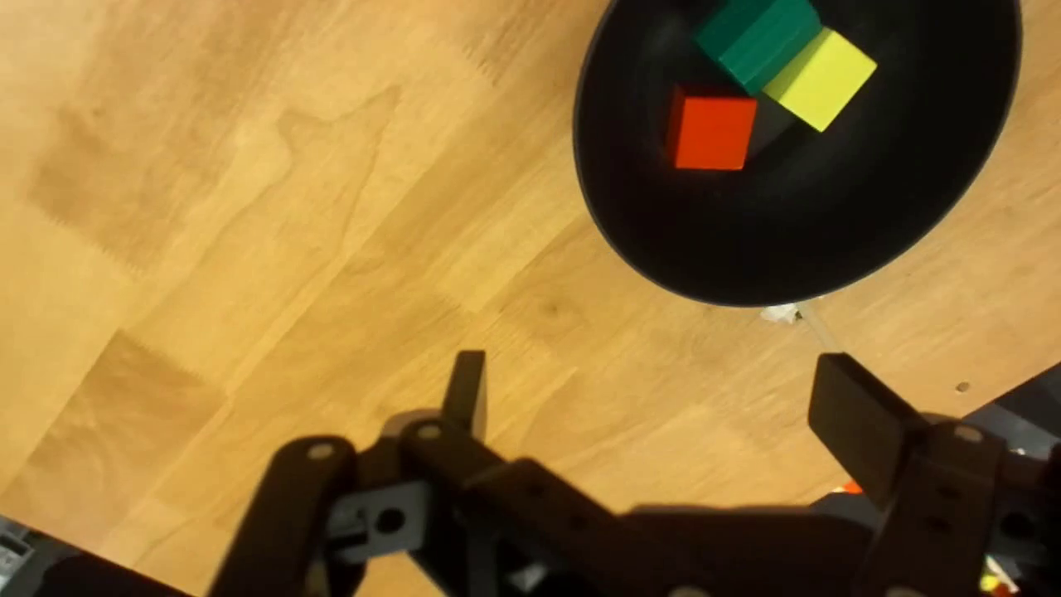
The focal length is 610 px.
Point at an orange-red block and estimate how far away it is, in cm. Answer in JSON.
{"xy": [713, 132], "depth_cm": 28.3}
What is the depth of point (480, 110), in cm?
30.3
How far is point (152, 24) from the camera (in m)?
0.281
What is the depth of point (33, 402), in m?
0.405
